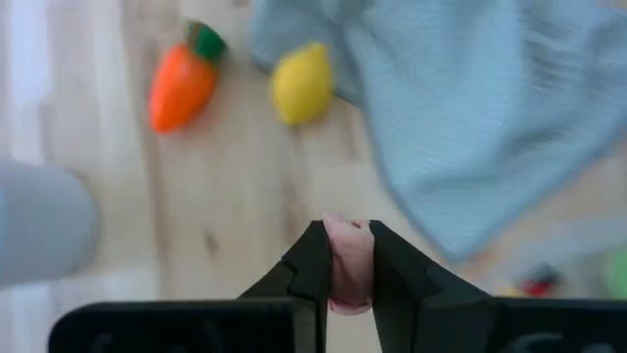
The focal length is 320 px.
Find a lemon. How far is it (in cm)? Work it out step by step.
Pixel: (301, 82)
Edges: (294, 52), (310, 120)
Size in the image = √((310 − 294)² + (120 − 52)²) = 70 px
True size ≈ 5.0 cm
Depth = focal length × true size / size in the image = 320 × 5.0 / 70 = 22.9 cm
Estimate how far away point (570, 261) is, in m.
0.215
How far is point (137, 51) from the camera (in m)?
0.282
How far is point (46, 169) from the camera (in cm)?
25.4
